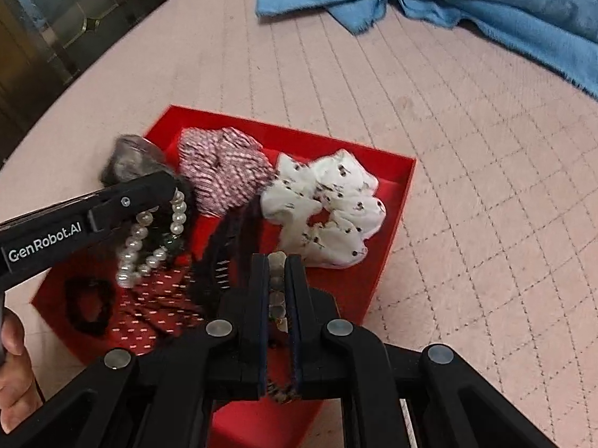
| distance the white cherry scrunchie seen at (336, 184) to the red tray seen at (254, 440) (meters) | 0.181 |
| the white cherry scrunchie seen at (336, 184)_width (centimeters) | 8.2 |
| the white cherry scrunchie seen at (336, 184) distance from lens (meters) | 0.219 |
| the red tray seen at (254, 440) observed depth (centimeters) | 15.6 |
